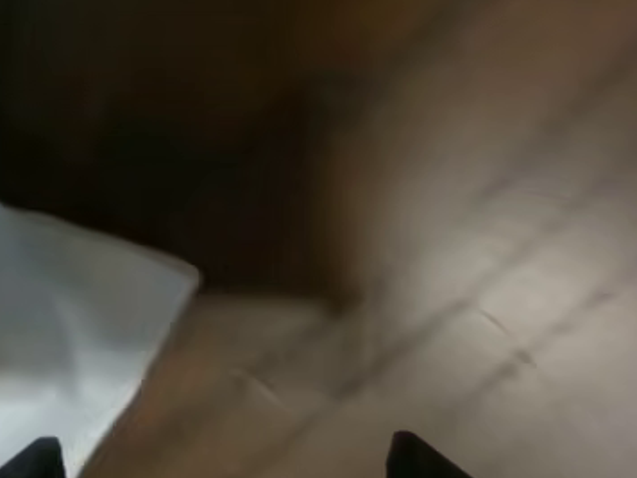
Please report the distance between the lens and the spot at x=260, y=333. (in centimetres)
about 10.1 cm
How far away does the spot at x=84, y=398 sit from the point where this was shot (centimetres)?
about 10.4 cm
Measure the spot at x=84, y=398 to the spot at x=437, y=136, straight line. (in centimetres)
about 7.8 cm
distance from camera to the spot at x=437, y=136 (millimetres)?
about 89 mm
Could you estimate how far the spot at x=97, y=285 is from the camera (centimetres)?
about 9.6 cm
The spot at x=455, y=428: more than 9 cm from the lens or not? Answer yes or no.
yes
